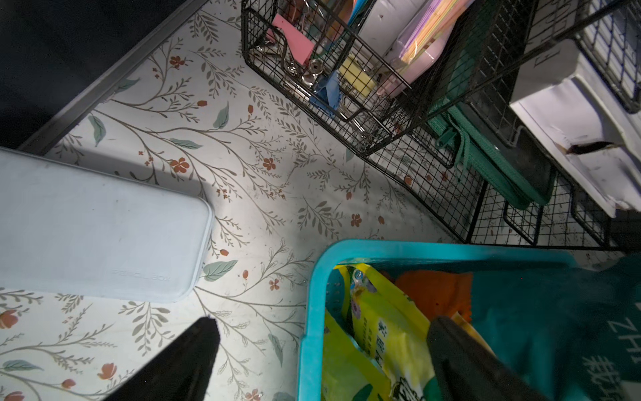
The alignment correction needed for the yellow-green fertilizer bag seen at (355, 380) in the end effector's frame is 2.6 cm to the right and 9.8 cm down.
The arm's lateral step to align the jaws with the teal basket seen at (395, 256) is 6.1 cm to the right.
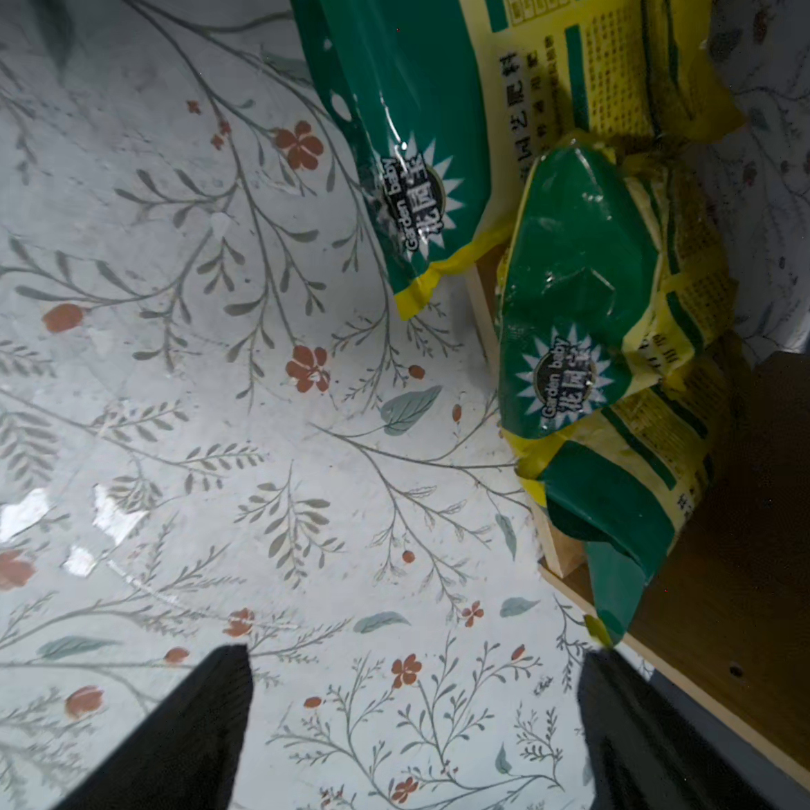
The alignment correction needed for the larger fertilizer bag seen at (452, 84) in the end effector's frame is 0.8 cm to the right and 10.7 cm up.
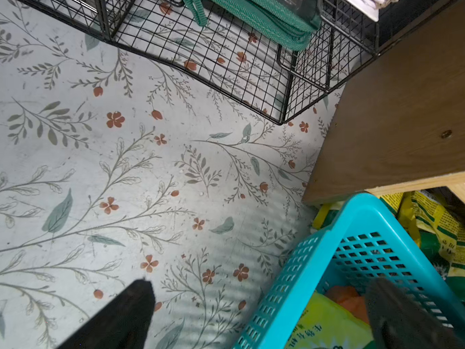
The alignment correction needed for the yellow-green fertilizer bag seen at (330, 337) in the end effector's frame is 6.0 cm to the right and 11.7 cm down.
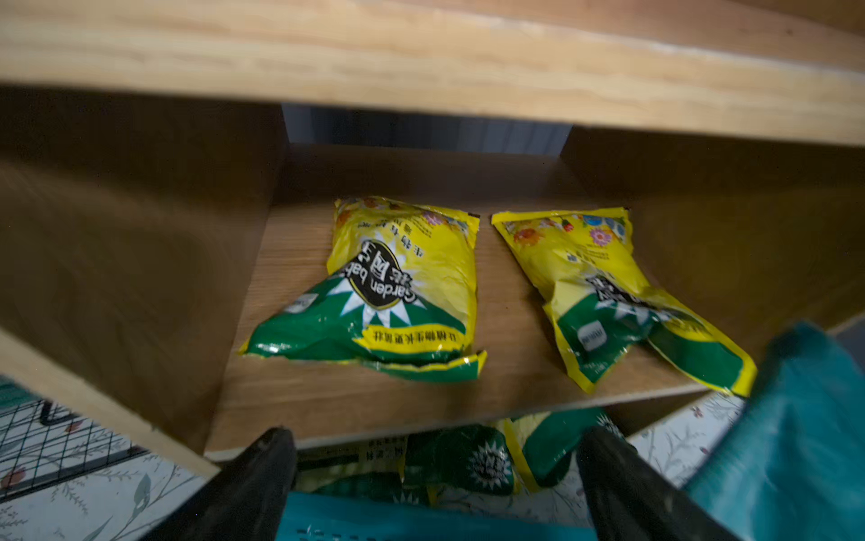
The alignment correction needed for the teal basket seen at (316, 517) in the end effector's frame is 6.7 cm to the left and 11.0 cm down.
